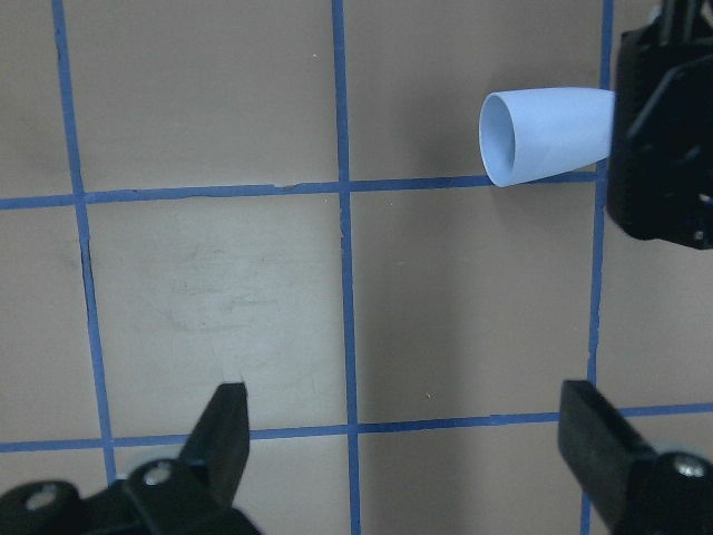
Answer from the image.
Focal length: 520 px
Q: Does the spot at (673, 203) sit beyond the 0.4 m mark from the camera?
A. Yes
B. No
A: B
Q: What's the distance to the spot at (675, 237) from the camera position?
A. 0.187 m
B. 0.086 m
C. 0.040 m
A: A
Q: Now find how far the spot at (673, 203) is from the spot at (558, 515).
A. 0.468 m
B. 0.910 m
A: A
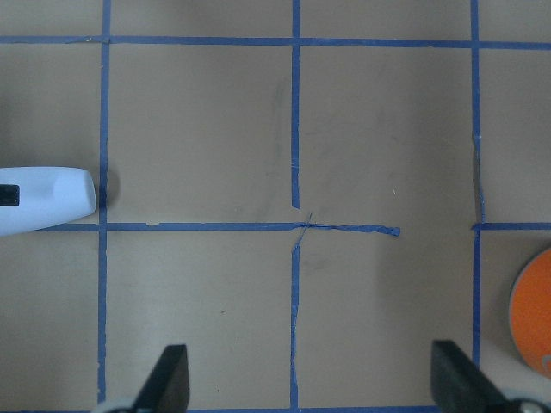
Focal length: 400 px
Q: Does the spot at (346, 289) sit beyond the 0.24 m mark from the camera?
A. Yes
B. No
A: A
Q: What's the distance to the spot at (42, 27) from the camera position?
A. 0.504 m
B. 1.796 m
C. 0.267 m
D. 0.951 m
A: A
Q: Now find how far the spot at (338, 91) is from the spot at (346, 289).
A. 0.256 m
B. 0.180 m
A: A
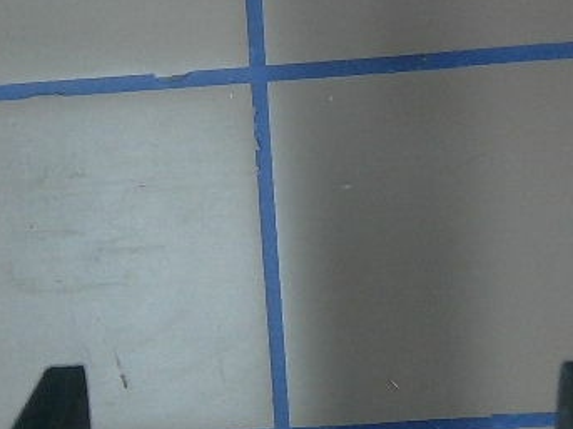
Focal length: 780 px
Q: Does the spot at (167, 94) sit beyond the 0.2 m mark from the camera?
A. Yes
B. No
A: A
Q: What's the distance to the spot at (552, 30) from the camera position?
A. 0.737 m
B. 0.470 m
A: B
Q: Now find how far the spot at (552, 30) is from the spot at (167, 94).
A. 0.063 m
B. 0.122 m
C. 0.235 m
D. 0.033 m
A: C
